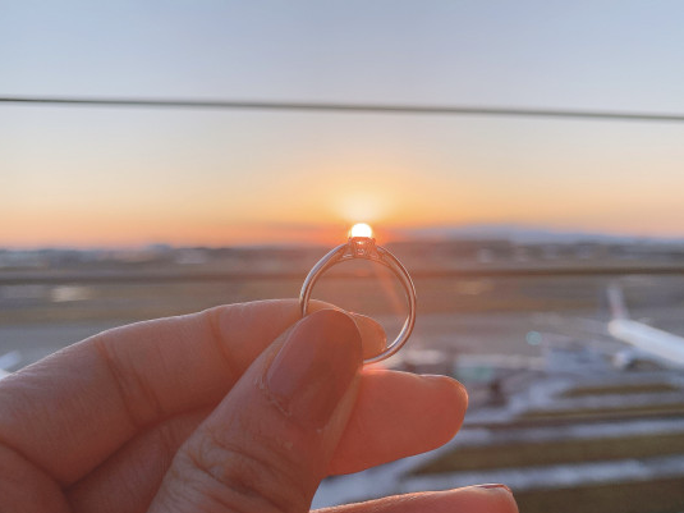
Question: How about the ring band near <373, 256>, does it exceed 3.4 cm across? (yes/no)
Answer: no

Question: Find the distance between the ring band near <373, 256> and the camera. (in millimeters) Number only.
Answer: 126

